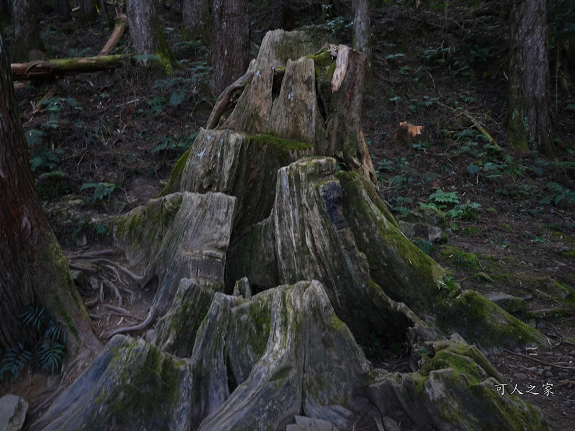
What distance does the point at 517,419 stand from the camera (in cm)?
305

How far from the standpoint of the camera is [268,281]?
4905 millimetres

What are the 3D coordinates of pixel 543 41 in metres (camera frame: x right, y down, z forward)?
(7.06, -4.79, 11.32)

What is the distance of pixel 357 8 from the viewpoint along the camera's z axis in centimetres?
1299

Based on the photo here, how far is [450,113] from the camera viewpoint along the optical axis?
13.1 meters

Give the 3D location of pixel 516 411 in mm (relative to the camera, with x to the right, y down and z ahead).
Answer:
(1727, 1480, 3088)

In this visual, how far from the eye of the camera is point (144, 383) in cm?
315

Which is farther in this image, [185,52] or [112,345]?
[185,52]

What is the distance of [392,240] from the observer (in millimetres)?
4919

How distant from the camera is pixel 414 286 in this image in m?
4.81

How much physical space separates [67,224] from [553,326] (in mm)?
6637

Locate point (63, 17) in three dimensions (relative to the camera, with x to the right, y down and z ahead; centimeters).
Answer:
(-1118, -989, 2028)

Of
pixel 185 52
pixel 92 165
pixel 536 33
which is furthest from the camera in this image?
pixel 185 52

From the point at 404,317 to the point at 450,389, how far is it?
4.04ft

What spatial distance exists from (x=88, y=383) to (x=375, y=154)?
9.60 meters

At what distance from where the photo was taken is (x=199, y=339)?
3581 mm

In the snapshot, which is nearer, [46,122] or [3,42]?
[3,42]

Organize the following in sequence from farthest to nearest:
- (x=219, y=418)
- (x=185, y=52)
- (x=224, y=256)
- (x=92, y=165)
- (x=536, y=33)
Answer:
(x=185, y=52) > (x=536, y=33) > (x=92, y=165) > (x=224, y=256) > (x=219, y=418)

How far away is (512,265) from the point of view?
6847mm

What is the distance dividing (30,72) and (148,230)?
789 cm

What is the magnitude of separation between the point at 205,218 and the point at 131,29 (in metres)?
10.6

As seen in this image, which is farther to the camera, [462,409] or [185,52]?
[185,52]

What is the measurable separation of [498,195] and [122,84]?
10295mm
